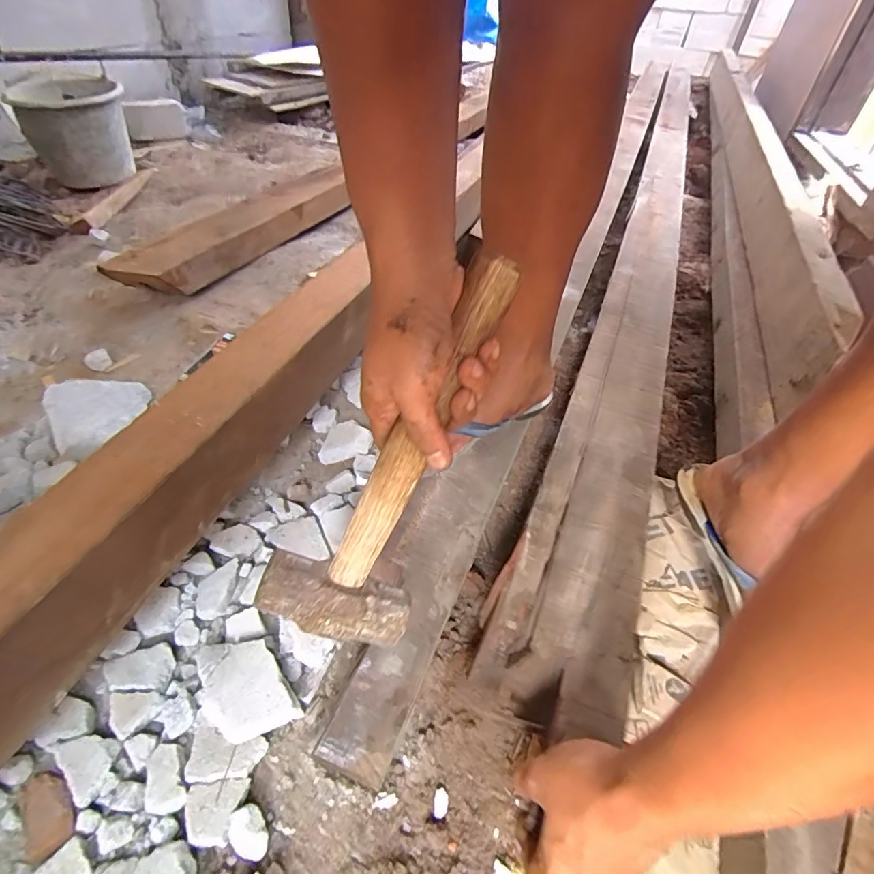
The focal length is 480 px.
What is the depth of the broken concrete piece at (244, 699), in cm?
44.0
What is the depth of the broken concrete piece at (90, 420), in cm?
65.0
